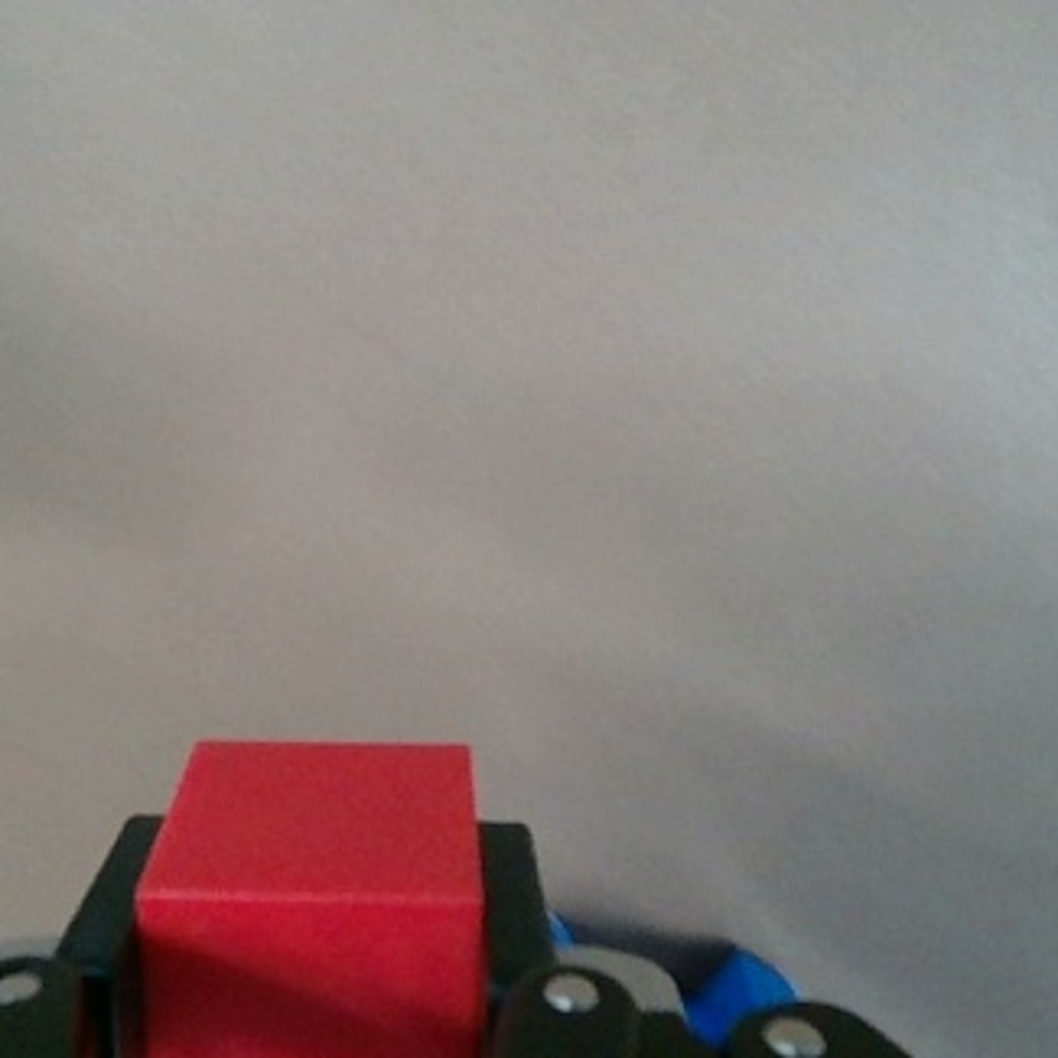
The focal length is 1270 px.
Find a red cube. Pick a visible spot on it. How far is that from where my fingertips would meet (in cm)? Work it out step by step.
Where the fingertips would meet: at (324, 946), depth ≈ 16.4 cm
Red cube: at (310, 887), depth ≈ 12.3 cm
Forward = object depth - fingertip depth = 12.3 - 16.4 = -4.1 cm
Right of the fingertips ≈ 0.1 cm
Down from the fingertips ≈ -2.1 cm
Straight-line distance = √(forward² + right² + down²) = √((-4.1)² + 0.1² + (-2.1)²) = 4.6 cm
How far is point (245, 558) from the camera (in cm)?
30.0
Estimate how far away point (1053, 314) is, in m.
0.27
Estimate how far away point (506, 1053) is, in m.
0.11
